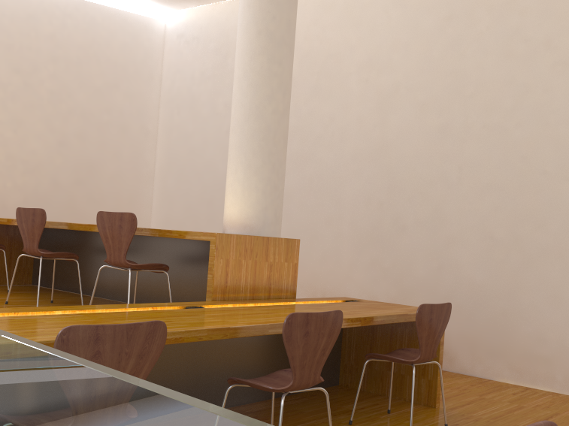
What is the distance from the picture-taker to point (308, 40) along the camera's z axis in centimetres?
665

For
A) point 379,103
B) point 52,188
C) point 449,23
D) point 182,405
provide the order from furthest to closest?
1. point 52,188
2. point 379,103
3. point 449,23
4. point 182,405

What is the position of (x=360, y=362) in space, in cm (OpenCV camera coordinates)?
(51, 101, 448)

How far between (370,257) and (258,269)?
2.23 metres

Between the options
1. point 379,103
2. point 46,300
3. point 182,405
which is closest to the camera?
point 182,405

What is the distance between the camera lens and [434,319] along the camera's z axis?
3.50 metres

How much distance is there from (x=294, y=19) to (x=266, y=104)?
0.69 m

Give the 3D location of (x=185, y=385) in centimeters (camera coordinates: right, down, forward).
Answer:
(-52, 91, 347)

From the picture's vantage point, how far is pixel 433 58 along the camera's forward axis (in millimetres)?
5773

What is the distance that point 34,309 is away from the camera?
8.93 ft

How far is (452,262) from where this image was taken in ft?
18.1

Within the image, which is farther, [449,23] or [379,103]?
[379,103]

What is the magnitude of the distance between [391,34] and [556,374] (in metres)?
3.17

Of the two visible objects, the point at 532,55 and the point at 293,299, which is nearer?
the point at 293,299

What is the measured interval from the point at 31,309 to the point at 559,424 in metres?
3.07

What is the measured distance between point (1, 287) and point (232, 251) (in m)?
3.00

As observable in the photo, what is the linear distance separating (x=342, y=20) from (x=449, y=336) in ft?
10.2

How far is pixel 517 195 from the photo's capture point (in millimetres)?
5224

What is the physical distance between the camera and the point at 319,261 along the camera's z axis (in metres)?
6.36

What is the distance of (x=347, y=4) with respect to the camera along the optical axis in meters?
6.39

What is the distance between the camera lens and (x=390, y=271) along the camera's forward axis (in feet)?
19.3

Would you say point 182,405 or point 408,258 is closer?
point 182,405

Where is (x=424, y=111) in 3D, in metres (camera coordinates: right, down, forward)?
(1.20, -0.87, 5.79)
